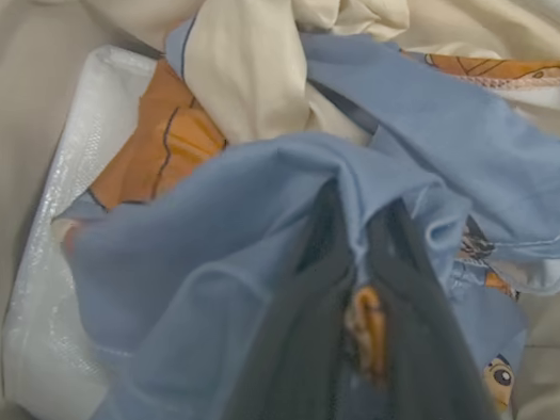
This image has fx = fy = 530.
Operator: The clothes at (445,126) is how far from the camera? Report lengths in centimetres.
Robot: 15.0
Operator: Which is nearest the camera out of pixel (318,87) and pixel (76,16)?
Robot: pixel (318,87)
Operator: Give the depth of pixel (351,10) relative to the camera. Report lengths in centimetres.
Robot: 19.3
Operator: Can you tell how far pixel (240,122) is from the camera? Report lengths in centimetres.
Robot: 18.9
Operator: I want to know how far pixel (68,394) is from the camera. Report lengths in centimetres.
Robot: 20.6
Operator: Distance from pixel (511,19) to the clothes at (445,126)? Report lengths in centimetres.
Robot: 8.7
